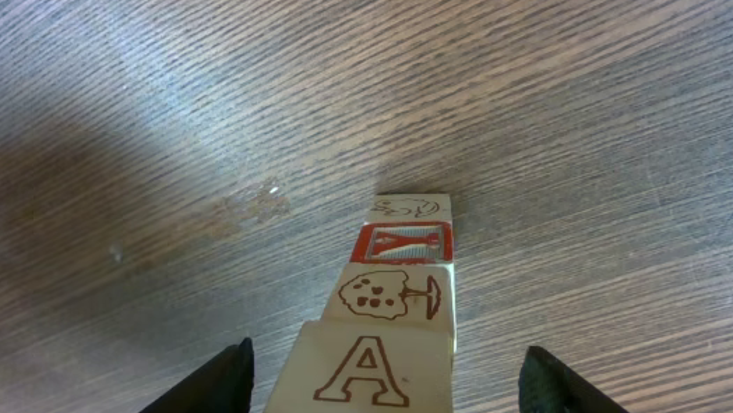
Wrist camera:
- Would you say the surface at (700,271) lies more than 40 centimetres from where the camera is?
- no
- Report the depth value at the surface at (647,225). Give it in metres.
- 0.171 metres
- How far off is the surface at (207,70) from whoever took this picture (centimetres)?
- 17.4 centimetres
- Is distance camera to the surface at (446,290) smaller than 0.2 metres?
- yes
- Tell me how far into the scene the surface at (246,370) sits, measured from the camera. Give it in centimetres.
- 9.4 centimetres
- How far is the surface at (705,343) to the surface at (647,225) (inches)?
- 2.5 inches
